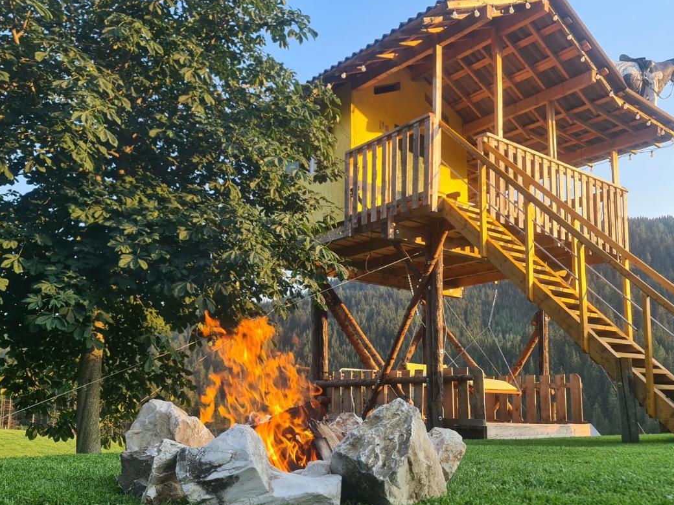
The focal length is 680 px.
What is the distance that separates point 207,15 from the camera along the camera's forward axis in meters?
9.24

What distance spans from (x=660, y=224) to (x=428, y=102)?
33208mm

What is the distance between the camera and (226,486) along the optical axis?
12.9 feet

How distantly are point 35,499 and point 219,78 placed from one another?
6969 mm

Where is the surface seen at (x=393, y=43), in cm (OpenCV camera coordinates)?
(92, -342, 1113)

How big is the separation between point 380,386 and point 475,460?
5615 mm

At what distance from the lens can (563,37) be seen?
39.4 feet

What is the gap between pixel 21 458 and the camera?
759cm

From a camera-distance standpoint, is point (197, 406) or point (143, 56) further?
point (197, 406)

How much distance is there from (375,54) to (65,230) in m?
5.80

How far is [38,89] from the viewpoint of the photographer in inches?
321

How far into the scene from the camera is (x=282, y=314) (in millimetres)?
8872

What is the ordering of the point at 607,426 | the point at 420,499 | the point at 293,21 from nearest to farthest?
the point at 420,499
the point at 293,21
the point at 607,426

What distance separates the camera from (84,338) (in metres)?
7.83

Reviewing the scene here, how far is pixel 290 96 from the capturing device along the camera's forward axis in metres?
9.98

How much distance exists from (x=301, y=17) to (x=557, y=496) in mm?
7829

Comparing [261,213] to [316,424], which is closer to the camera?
[316,424]

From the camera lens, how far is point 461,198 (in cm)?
1426

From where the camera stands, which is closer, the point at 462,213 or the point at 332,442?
the point at 332,442

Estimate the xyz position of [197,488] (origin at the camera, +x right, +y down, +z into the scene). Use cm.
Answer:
(-82, 140, 397)

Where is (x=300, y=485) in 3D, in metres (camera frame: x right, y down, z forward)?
(-0.22, 1.41, 4.06)

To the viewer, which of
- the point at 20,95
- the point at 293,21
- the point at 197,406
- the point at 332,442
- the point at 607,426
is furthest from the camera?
the point at 607,426

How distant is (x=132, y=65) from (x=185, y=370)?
4.58 m
